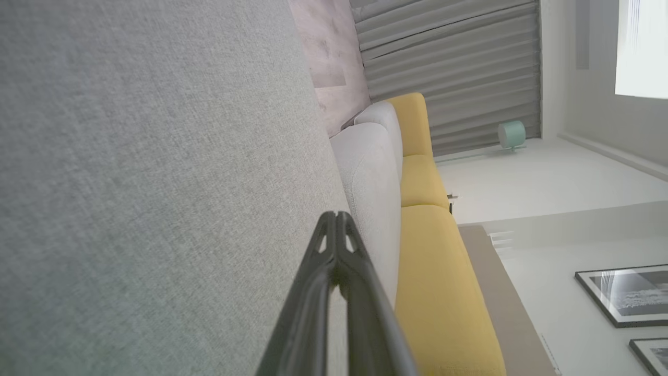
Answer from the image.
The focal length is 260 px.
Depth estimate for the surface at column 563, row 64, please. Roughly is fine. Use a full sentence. The distance from the camera to the surface at column 563, row 64 is 276 centimetres.
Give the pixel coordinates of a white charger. I can't answer that: there isn't a white charger in the photo.
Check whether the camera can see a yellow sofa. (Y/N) Y
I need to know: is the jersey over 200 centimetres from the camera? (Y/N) I'd need a view that shows the jersey, and this one doesn't.
